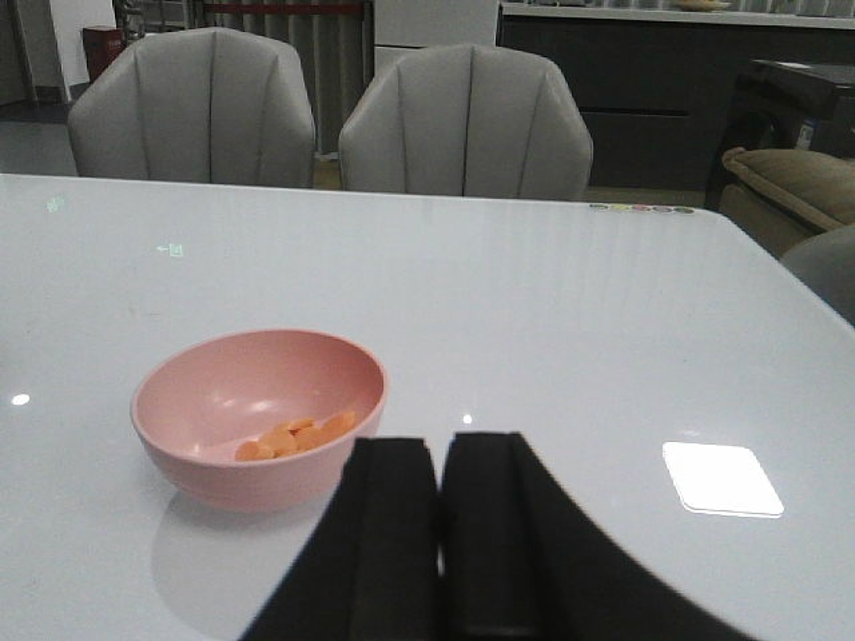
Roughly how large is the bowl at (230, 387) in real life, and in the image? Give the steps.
Real span ≈ 12.2 cm
Opposite edges: (132, 419), (378, 419)
Span in the image = 378 - 132 = 246 px
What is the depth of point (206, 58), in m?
1.34
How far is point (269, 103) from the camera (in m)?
1.28
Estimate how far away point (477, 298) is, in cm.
61.2
